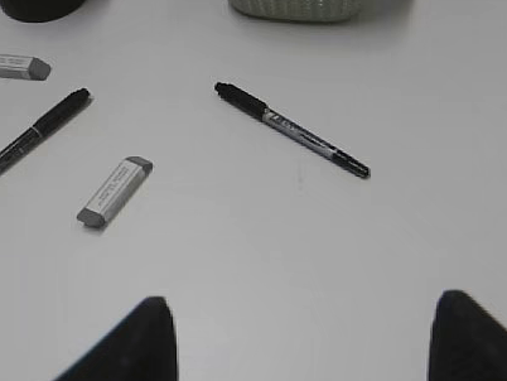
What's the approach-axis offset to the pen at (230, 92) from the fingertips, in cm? Estimated 36.2 cm.
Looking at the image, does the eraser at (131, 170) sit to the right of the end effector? no
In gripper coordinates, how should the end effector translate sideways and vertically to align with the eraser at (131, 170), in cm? Move the gripper 11.3 cm left and 7.5 cm down.
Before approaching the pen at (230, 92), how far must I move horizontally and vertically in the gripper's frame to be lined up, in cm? To line the gripper up with the pen at (230, 92) in its own frame, it should move 5.0 cm left and 3.6 cm down.
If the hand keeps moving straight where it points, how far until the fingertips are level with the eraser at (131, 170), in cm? 29.9 cm.
